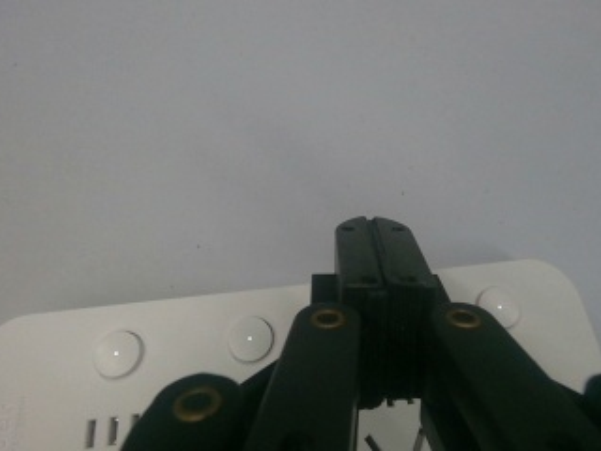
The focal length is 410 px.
Input: Need depth of the spot at pixel <573, 38> from the camera.
Output: About 9.1 in from the camera.
Input: How far is it from the spot at pixel <444, 106> over to the spot at pixel <288, 134>?
Output: My estimate is 3.3 in.
Input: How far is the spot at pixel <406, 376> located from the spot at pixel <410, 81>?
Output: ~7.2 in
Input: Determine whether the spot at pixel <168, 145> is positioned at a distance of less than 16 in from the camera.
Output: yes
Input: The spot at pixel <406, 376> is how far from the camera?
Output: Roughly 3.0 in.
Input: the depth at the spot at pixel <444, 106>?
Output: That's 8.3 in.
